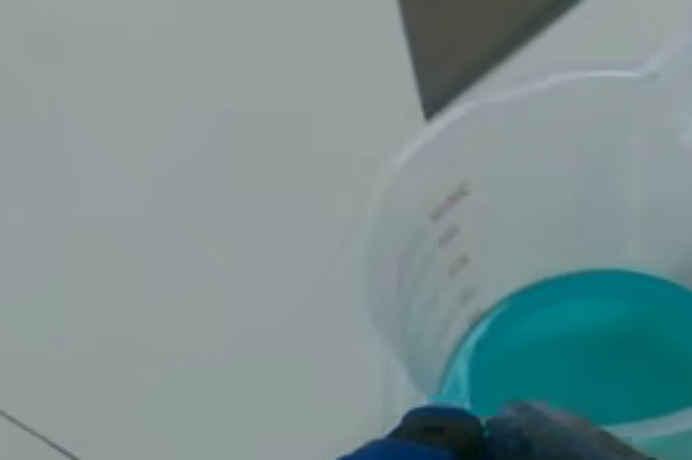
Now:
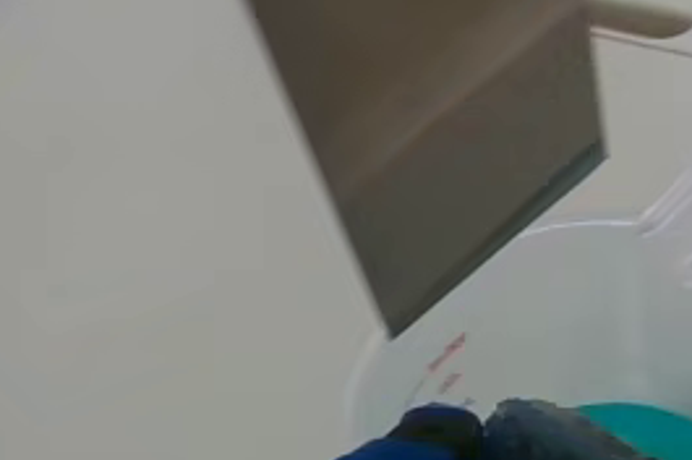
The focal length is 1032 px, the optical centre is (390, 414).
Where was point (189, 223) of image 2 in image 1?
[167, 108]
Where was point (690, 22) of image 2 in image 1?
out of view
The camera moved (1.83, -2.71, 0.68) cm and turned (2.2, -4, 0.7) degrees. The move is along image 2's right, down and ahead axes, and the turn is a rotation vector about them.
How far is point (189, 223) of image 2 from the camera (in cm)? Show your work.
Same point in image 1: (167, 108)
Lens distortion: small
Corrected for the turn = (167, 108) rotated by (-2.2, 4, -0.7) degrees = (240, 156)
Shift in y = 156 - 223 = -67 px
Pixels from centre = 156 - 414 = -258 px
Depth = (focal length * move down - pixels from centre * move ahead) / shift = (1032 * (-2.71) - (-258) * 0.68) / (-67) = (-2796.72 - (-175.44)) / (-67) = -2621.28 / (-67) = 39.1 cm
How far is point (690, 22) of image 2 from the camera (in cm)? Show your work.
Same point in image 1: out of view, so can't triangulate
Depth: about 38.8 cm
